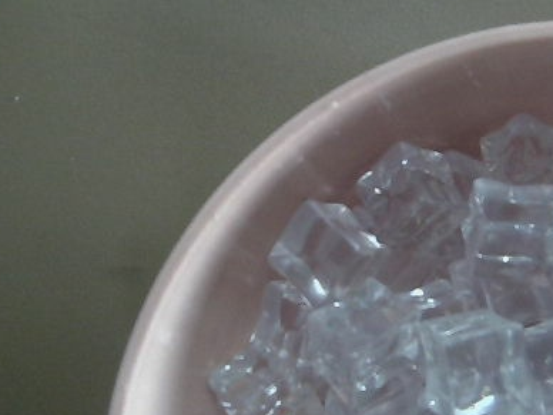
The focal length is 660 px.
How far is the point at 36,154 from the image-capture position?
0.24m

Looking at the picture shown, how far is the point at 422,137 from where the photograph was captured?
0.18 meters

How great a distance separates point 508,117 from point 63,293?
6.31 inches

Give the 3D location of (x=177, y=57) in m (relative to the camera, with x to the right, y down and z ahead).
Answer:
(-0.035, -0.053, 0.238)

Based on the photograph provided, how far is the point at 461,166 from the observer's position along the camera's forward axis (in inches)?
7.03

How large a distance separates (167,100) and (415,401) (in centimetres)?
13.4

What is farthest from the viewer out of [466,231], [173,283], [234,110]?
[234,110]

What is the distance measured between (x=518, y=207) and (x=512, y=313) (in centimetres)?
2.9

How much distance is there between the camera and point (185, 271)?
139mm

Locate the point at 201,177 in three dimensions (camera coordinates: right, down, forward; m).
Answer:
(-0.026, -0.011, 0.236)

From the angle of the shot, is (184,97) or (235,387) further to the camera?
(184,97)

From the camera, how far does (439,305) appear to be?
6.95 inches

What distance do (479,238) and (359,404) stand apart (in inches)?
2.16

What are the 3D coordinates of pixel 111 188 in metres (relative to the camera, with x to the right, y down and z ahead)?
(-0.057, -0.007, 0.238)

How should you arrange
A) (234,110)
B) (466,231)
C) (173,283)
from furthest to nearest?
(234,110)
(466,231)
(173,283)

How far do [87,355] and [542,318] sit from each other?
0.15 m

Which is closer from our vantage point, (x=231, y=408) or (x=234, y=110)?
(x=231, y=408)

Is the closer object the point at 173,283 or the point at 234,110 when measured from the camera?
the point at 173,283

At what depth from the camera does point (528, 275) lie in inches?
6.78

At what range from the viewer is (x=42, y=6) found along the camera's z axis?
0.791ft

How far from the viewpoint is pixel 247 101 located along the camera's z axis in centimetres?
23.6

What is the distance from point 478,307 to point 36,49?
6.86 inches

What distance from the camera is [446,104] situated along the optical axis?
0.529 ft
